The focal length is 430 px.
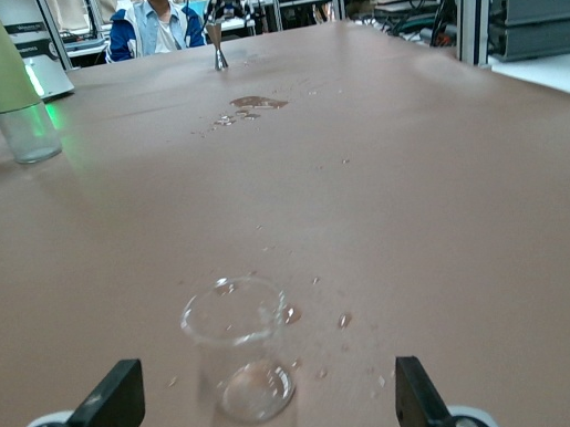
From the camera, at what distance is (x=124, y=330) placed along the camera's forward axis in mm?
304

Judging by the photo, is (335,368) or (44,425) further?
(335,368)

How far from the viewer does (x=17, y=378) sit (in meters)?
0.280

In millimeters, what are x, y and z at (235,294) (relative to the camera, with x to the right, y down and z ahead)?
(-36, 60, 318)

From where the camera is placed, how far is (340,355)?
0.251 m

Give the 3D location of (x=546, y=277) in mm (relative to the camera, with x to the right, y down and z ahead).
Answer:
(173, 42, 276)

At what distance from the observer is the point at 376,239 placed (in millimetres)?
348

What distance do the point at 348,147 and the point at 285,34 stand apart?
4.183 feet

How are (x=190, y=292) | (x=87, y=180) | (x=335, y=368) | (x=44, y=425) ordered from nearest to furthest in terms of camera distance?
(x=44, y=425) < (x=335, y=368) < (x=190, y=292) < (x=87, y=180)

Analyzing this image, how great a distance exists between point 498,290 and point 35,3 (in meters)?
1.278

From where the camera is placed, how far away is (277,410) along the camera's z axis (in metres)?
0.227

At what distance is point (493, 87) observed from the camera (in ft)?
2.110

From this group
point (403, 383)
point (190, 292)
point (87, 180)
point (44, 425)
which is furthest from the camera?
point (87, 180)

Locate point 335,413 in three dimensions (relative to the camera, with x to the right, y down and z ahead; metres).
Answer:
(0.026, 0.102, 0.220)

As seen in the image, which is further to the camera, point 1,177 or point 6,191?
point 1,177

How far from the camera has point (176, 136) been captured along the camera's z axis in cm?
69.2

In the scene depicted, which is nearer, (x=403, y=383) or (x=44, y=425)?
(x=44, y=425)

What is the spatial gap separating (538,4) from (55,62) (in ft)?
3.815

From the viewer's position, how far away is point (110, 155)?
2.163 feet

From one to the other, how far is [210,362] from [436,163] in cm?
31.3

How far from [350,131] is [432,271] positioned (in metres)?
0.319

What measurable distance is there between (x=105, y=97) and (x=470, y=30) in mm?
865

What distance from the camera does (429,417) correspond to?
0.114m
